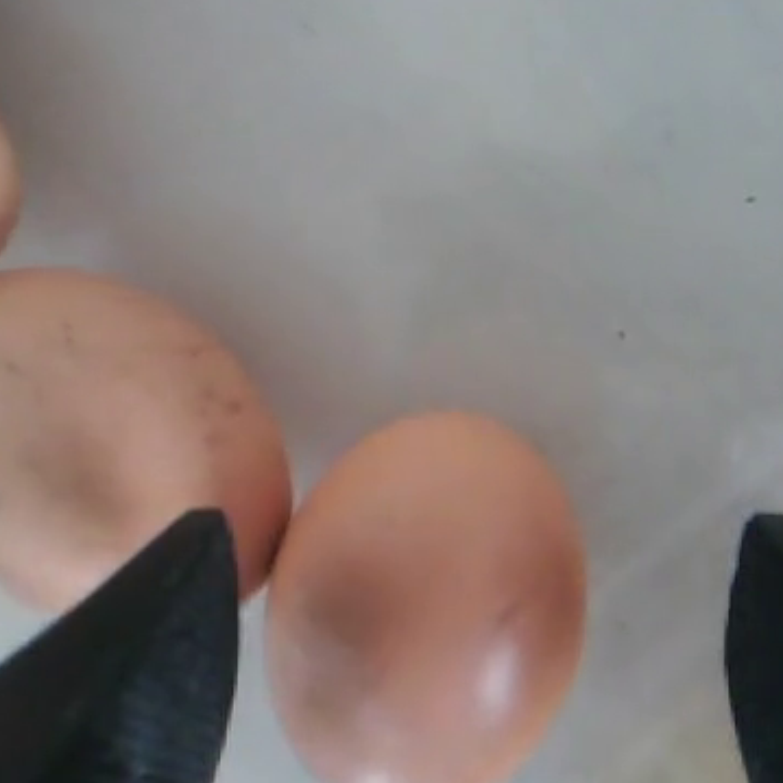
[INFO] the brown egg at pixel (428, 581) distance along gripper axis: 0.7 cm
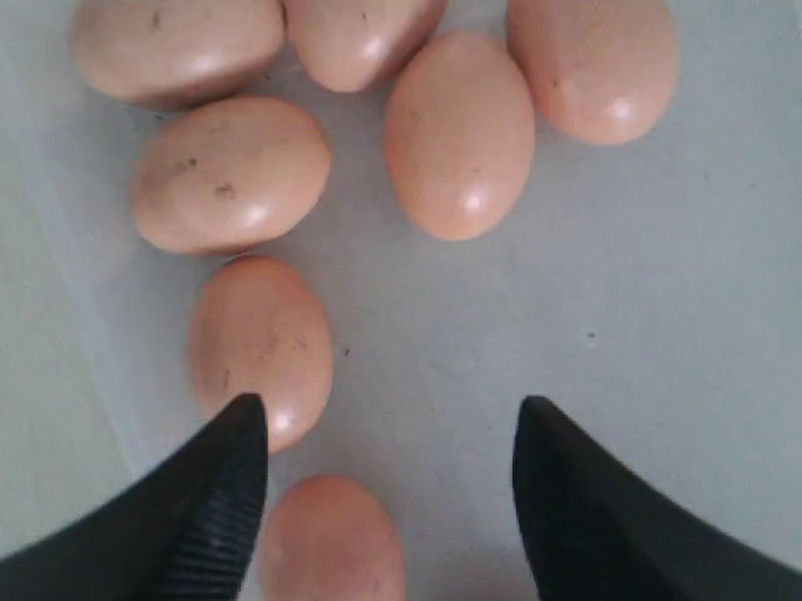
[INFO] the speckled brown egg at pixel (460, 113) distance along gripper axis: 6.3 cm
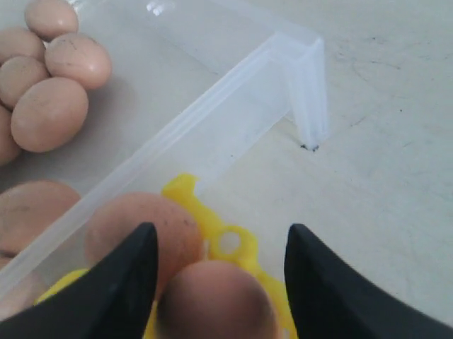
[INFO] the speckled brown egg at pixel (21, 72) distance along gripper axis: 17.2 cm
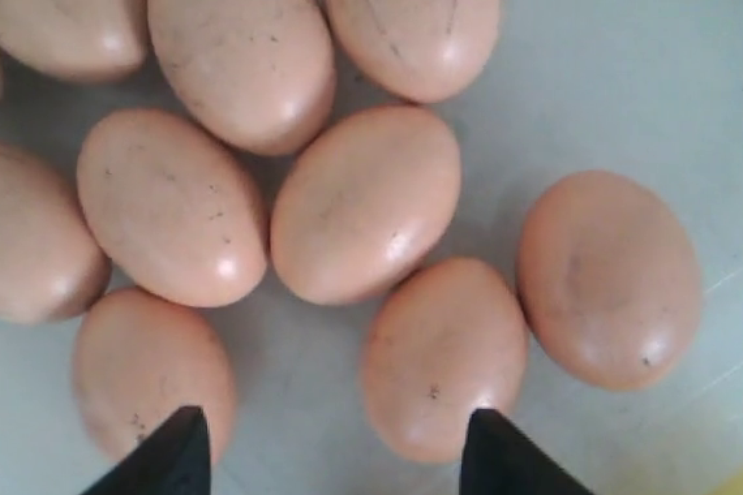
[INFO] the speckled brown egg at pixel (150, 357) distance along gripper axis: 4.5 cm
